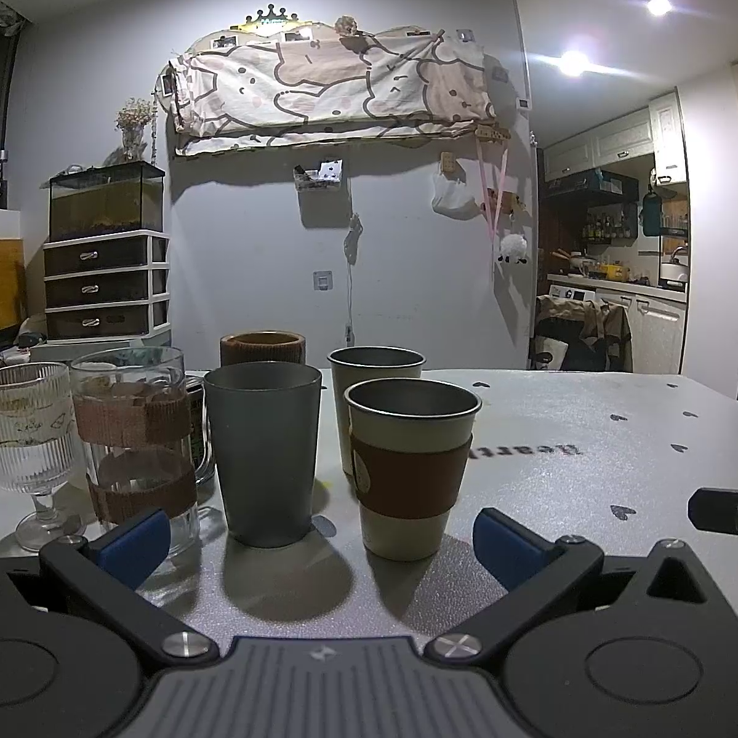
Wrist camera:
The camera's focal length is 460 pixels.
the plain metal cup at <409, 426> length estimate: 12.0 cm.
the dark grey tumbler length estimate: 12.6 cm.
the dark grey tumbler physical width: 6.4 cm.
the plain metal cup at <409, 426> width estimate: 6.7 cm.
Euclidean distance the plain metal cup at <409, 426> to the brown cup at <242, 345>: 16.1 cm.
